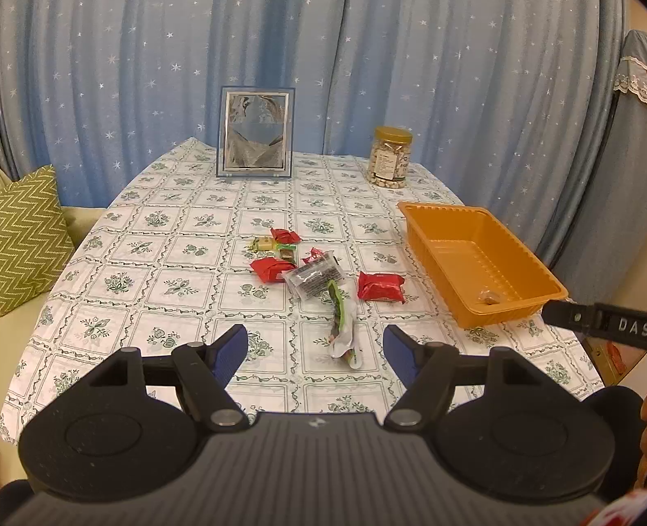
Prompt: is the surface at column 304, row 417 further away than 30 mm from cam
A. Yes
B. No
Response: A

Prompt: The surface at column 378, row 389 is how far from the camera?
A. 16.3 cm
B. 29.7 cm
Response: B

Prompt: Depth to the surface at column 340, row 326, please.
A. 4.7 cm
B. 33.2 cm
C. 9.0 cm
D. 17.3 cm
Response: B

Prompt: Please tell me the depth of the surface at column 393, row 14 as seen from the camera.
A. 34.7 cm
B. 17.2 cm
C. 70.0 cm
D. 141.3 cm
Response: C

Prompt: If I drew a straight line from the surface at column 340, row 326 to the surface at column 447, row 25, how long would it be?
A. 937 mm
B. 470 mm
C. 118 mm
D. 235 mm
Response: A

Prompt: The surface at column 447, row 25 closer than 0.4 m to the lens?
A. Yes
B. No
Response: B

